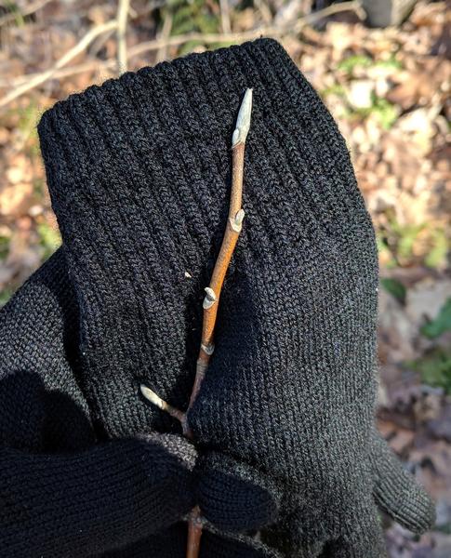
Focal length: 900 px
Among the glove fingertip at x=400, y=491 and the knit cuff, which one is larger lengthwise?
the knit cuff
Estimate depth: the knit cuff. Use meters. Roughly is fine.
0.27 m
From the camera, how far is the black wool mitten at x=269, y=297? Use meters. Roughly is fine.
0.26 m
